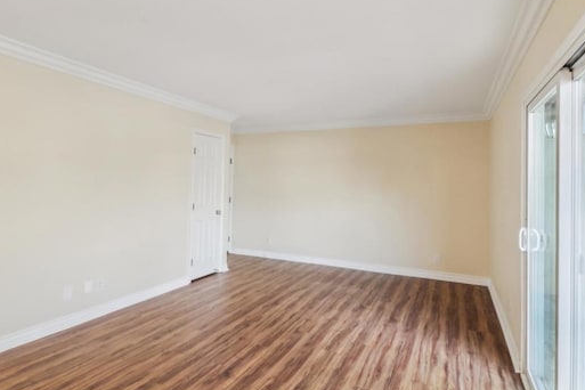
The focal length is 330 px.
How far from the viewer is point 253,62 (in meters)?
2.94

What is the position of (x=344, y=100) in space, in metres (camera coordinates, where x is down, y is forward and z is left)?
(-1.23, 4.23, -0.69)

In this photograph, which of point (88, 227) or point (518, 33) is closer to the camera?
point (518, 33)

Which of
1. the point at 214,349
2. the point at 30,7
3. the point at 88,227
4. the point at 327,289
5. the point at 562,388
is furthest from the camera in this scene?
the point at 327,289

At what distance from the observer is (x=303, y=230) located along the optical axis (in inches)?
231

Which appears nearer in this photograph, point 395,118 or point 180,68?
point 180,68

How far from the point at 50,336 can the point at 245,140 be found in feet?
14.4

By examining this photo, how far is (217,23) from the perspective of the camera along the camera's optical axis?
2.24 metres

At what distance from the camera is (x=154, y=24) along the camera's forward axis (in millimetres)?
2268

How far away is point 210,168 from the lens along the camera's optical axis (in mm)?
4870

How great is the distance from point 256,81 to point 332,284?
289cm

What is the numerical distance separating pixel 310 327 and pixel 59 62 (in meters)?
3.38

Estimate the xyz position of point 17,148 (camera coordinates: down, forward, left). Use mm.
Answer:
(-385, 2679, 2280)

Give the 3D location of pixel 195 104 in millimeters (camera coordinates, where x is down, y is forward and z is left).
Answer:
(-1235, 4391, 1317)

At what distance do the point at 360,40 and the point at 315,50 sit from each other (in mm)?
390

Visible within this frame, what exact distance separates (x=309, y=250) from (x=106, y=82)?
3.98 meters

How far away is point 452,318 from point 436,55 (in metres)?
2.63

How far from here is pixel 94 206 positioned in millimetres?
3285

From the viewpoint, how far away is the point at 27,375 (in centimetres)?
232

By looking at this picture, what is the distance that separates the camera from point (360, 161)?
5404 millimetres

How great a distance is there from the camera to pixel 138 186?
12.3ft

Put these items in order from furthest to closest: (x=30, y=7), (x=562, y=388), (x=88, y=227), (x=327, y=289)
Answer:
(x=327, y=289)
(x=88, y=227)
(x=30, y=7)
(x=562, y=388)

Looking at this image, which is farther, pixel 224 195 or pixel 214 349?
pixel 224 195
